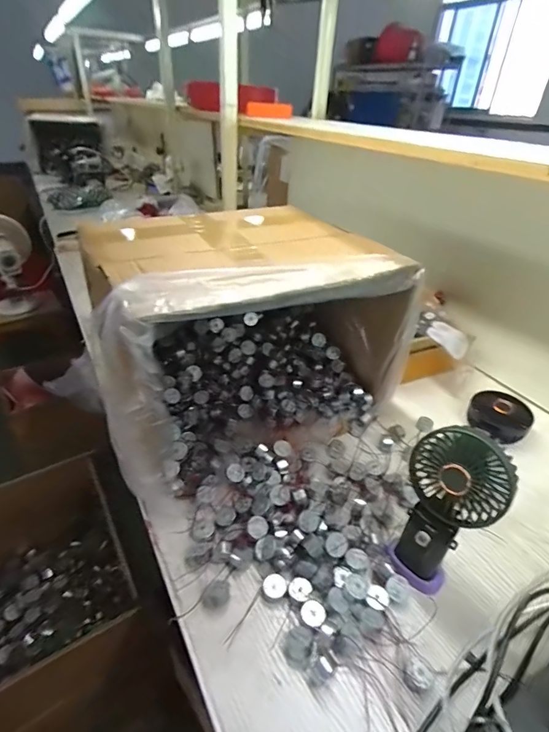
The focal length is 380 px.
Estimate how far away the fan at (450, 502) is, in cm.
37.7
